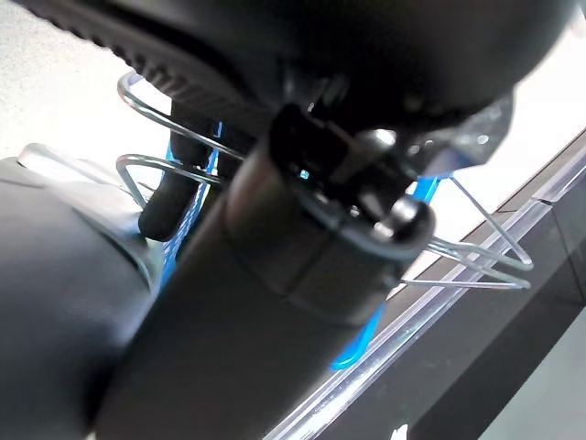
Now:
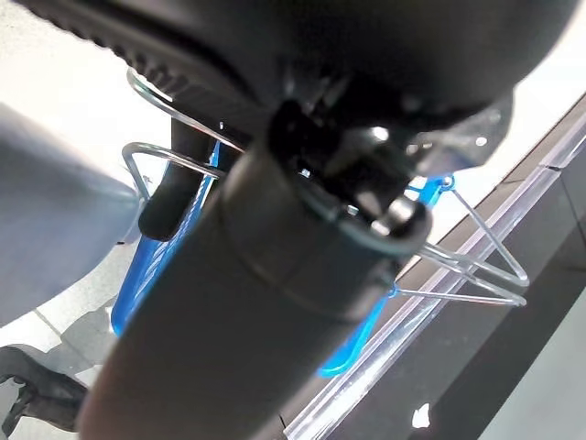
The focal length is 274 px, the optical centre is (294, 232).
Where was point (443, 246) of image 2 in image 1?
[434, 269]
